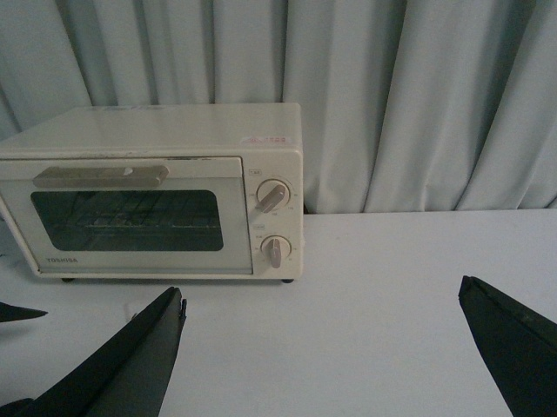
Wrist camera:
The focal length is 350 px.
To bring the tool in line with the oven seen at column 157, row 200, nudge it left.
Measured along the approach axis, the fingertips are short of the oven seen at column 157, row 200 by 0.282 m.
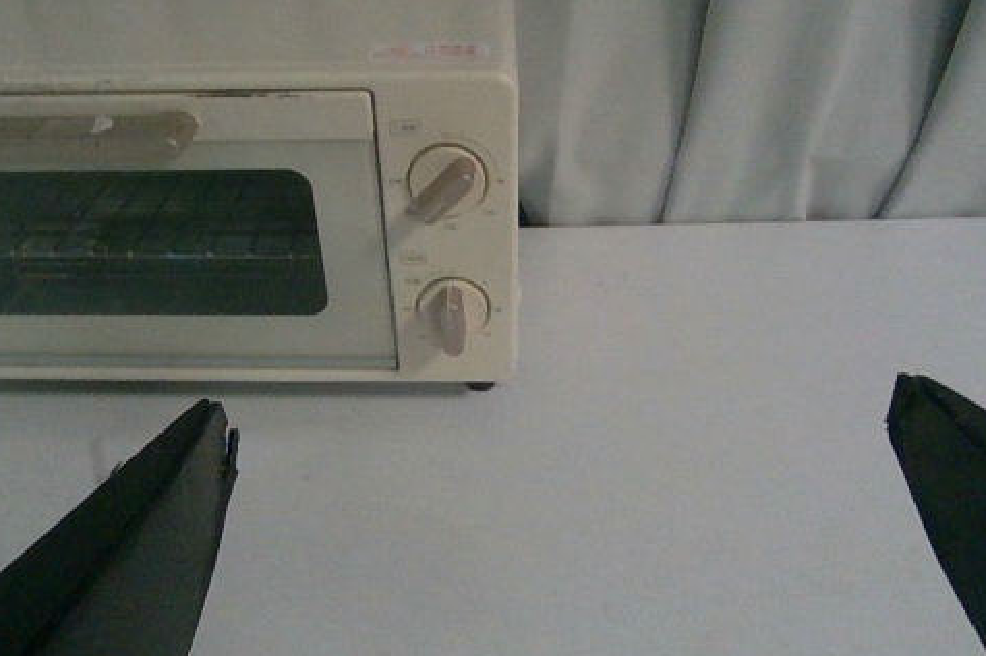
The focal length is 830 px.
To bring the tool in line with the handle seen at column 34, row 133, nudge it left.
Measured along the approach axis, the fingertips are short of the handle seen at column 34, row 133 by 0.247 m.
